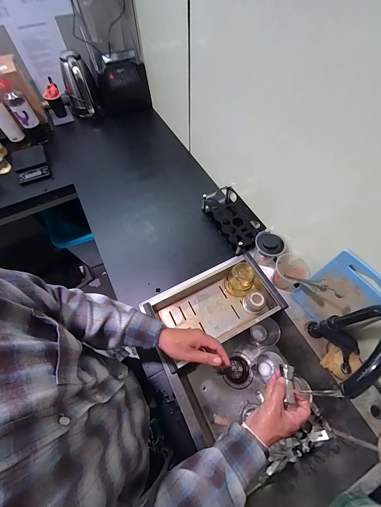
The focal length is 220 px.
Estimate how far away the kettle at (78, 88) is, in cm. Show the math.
Endpoints: (70, 50), (89, 118)
Physical size ≈ 34.5 cm
Apparent size = √((89 - 70)² + (118 - 50)²) = 71 px
Distance = focal length · physical size / apparent size = 220 · 34.5 / 71 = 106.9 cm
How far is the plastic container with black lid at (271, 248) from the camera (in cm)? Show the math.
Endpoints: (270, 231), (270, 267)
Physical size ≈ 11.4 cm
Apparent size = 267 - 231 = 36 px
Distance = focal length · physical size / apparent size = 220 · 11.4 / 36 = 69.7 cm
